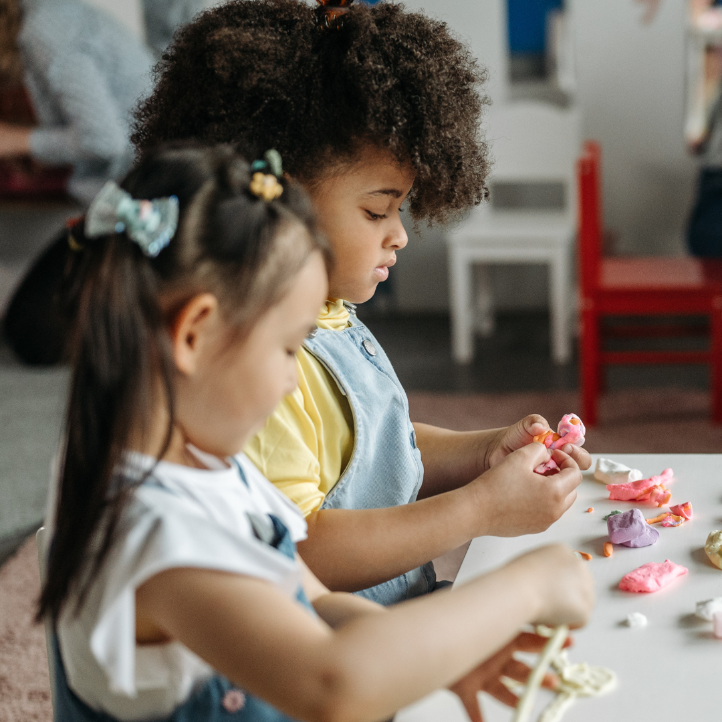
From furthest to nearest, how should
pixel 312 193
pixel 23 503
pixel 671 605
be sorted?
pixel 23 503
pixel 312 193
pixel 671 605

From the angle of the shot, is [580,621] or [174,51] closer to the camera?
[580,621]

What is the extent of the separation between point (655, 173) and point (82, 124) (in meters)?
2.11

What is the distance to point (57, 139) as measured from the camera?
9.73 feet

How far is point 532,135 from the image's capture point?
10.5 ft

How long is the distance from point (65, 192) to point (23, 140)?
259mm

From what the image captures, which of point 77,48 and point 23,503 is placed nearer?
point 23,503

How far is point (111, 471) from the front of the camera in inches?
21.3

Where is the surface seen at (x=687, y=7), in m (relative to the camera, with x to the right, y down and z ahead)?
(1.18, -1.27, 3.19)

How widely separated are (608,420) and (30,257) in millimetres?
2550

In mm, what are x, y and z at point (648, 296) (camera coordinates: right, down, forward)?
(744, -167, 2291)

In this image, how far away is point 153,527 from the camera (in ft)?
1.74

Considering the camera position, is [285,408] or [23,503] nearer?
[285,408]

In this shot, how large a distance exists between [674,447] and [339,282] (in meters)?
1.64

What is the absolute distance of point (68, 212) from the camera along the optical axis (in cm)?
356

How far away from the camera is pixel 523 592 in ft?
1.81

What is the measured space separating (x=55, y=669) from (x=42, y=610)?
0.15m

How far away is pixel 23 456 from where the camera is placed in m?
2.45

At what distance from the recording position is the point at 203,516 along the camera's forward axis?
564 millimetres

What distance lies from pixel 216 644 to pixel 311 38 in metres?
0.57

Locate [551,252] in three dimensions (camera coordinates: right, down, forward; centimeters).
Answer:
(62, -36, 291)

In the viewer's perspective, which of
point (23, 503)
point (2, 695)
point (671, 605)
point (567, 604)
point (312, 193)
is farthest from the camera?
point (23, 503)

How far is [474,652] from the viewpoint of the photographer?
20.8 inches
